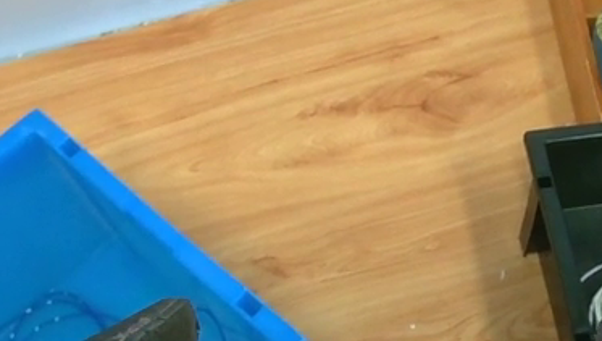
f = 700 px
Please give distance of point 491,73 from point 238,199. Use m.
0.204 meters

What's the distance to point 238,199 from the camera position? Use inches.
18.9 inches

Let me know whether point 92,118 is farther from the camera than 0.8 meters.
No

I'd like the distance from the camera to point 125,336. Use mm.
123 millimeters

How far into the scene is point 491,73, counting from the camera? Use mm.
504 millimeters

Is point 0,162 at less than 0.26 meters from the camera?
No

